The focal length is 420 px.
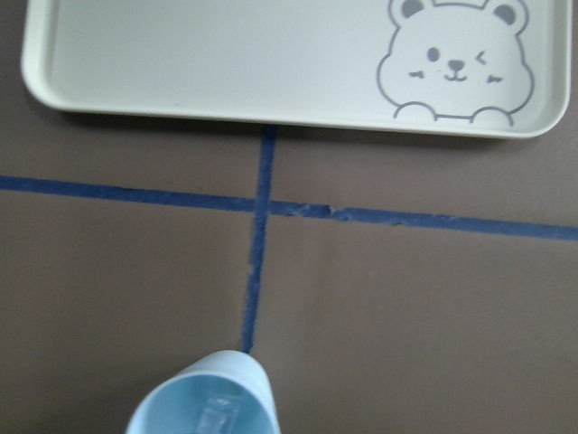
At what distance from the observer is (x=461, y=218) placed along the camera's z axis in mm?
294

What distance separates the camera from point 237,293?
0.952 ft

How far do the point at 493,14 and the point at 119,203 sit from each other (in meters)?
0.301

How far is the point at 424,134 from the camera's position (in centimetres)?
29.7

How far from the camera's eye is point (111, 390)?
28.6cm

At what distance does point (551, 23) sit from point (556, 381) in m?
0.254

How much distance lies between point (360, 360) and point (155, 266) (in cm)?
15.6

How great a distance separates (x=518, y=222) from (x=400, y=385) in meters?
0.141

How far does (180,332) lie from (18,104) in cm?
19.9

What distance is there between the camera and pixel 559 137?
298 mm

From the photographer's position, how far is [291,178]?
295 mm

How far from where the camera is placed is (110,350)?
0.944 ft

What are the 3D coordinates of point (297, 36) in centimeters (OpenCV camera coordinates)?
(0.5, -12.9, 30.1)

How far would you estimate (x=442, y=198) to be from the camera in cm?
29.5

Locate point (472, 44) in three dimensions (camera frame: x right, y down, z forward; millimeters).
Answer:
(132, -123, 301)

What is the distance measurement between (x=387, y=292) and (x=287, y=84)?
16.3 cm

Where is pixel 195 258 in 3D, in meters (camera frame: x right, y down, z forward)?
(-0.066, 0.030, 0.292)

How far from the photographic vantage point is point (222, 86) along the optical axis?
0.977ft
